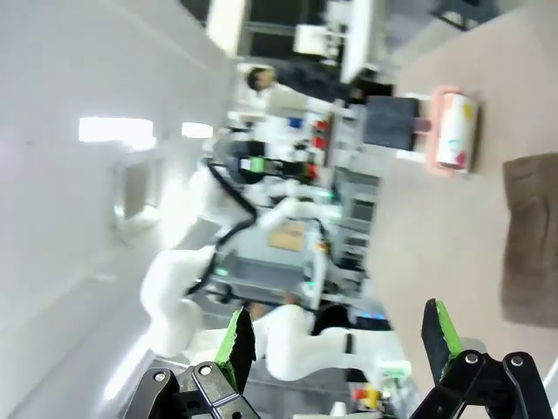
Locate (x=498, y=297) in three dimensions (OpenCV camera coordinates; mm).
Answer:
(257, 90, 294)

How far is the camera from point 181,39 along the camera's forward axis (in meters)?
3.214

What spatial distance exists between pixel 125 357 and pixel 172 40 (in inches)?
133.48

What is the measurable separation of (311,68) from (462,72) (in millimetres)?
1847

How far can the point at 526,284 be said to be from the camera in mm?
226

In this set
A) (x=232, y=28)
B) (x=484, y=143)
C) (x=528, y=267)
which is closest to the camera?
(x=528, y=267)

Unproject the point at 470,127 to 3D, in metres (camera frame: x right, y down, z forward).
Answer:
(0.272, -0.128, 0.371)

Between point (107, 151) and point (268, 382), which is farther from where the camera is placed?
point (268, 382)

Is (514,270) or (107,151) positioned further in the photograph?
(107,151)

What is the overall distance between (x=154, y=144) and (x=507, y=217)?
10.721 ft

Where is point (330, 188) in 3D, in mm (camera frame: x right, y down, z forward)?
(449, -238, 2487)

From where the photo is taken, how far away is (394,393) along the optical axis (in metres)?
0.730

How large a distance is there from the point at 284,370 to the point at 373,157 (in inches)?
90.88

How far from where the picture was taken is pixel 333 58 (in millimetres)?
4135

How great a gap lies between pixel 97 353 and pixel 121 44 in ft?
8.496

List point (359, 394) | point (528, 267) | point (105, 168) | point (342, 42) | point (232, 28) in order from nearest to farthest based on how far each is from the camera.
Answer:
1. point (528, 267)
2. point (359, 394)
3. point (105, 168)
4. point (342, 42)
5. point (232, 28)

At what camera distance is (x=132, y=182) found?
2756 millimetres

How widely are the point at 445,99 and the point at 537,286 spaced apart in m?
0.282

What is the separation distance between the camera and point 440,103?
0.385 metres

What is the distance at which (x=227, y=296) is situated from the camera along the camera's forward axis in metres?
2.278

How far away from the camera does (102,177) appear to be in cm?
225.9

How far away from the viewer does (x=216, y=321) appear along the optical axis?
4.279 m

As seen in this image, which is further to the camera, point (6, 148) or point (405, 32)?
point (405, 32)
